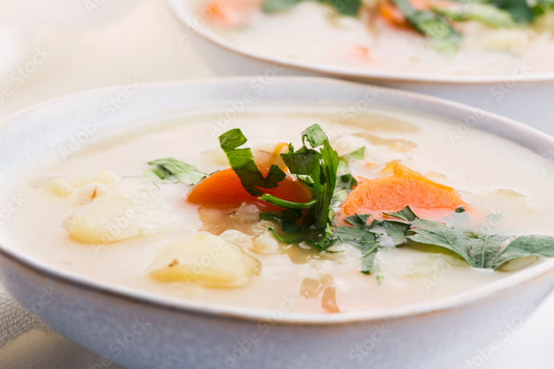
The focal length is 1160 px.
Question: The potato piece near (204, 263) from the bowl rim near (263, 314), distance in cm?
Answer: 4.1 cm.

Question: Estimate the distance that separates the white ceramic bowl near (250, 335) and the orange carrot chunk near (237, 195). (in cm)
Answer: 8.4 cm.

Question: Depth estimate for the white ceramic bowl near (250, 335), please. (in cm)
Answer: 27.2 cm.

